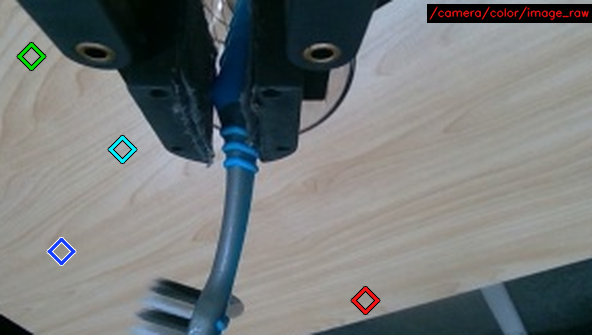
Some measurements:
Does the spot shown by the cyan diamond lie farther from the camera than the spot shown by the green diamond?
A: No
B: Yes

B: Yes

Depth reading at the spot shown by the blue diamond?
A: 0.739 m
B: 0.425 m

B: 0.425 m

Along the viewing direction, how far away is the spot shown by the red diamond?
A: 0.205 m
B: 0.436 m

B: 0.436 m

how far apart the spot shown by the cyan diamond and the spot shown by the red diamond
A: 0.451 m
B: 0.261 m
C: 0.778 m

B: 0.261 m

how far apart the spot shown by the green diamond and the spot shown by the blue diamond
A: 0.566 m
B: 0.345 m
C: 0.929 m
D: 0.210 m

D: 0.210 m

